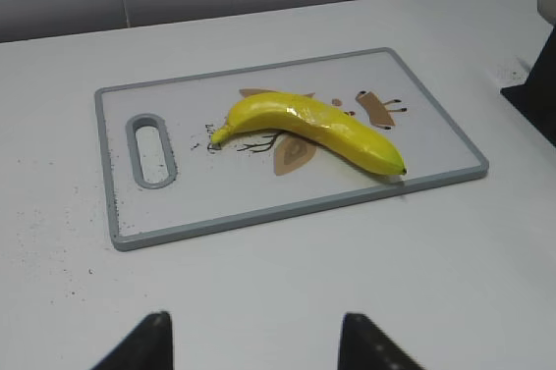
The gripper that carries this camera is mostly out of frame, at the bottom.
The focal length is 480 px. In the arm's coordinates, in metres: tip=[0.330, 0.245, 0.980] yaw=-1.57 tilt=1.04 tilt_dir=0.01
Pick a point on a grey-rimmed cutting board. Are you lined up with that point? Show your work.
Grey-rimmed cutting board: pixel (127, 236)
Where the gripper would land, going straight down: below the picture
Gap right in the picture ≈ -0.111 m
Gap up in the picture ≈ 0.204 m
Picture right, in the arm's axes = (cos(yaw), sin(yaw)) = (cos(-1.57), sin(-1.57)) = (0.001, -1.000)
Picture up, in the arm's axes = (-sin(yaw), cos(yaw)) = (1.000, 0.001)
Move = gap right · picture right + gap up · picture up = -0.111 · (0.001, -1.000) + 0.204 · (1.000, 0.001) = (0.204, 0.111) m
New position = tip + move = (0.330, 0.245) + (0.204, 0.111) = (0.534, 0.356) m
Distance to move = √(0.204² + 0.111²) = 0.232 m
Lined up (within 0.02 m)? 0.232 ≥ 0.02, so no
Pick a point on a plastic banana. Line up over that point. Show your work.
Plastic banana: pixel (314, 130)
Where the gripper would land, going straight down: below the picture
Gap right in the picture ≈ 0.059 m
Gap up in the picture ≈ 0.313 m
Picture right, in the arm's axes = (cos(yaw), sin(yaw)) = (cos(-1.57), sin(-1.57)) = (0.001, -1.000)
Picture up, in the arm's axes = (-sin(yaw), cos(yaw)) = (1.000, 0.001)
Move = gap right · picture right + gap up · picture up = 0.059 · (0.001, -1.000) + 0.313 · (1.000, 0.001) = (0.313, -0.059) m
New position = tip + move = (0.330, 0.245) + (0.313, -0.059) = (0.643, 0.186) m
Distance to move = √(0.313² + (-0.059)²) = 0.319 m
Lined up to begin with (within 0.02 m)? 0.319 ≥ 0.02, so no
